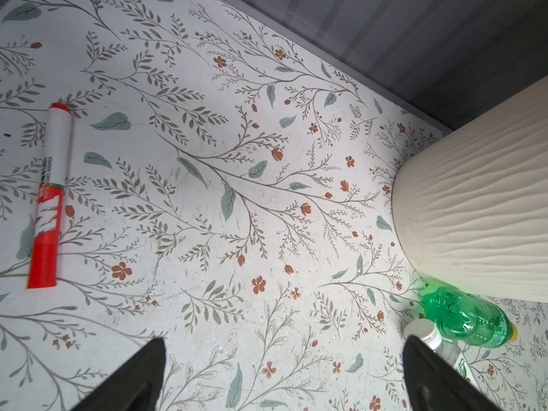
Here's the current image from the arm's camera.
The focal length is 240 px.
Exercise: find the lateral displacement from the fingertips to the red-and-white marker. Give it in inches.
That's 7 inches to the left.
Please estimate the fingertips' distance from the green bottle. Give it in inches.
My estimate: 13 inches.
For the hand to aim right at the red-and-white marker, up or down according to its camera?
Shift up, then it points at the red-and-white marker.
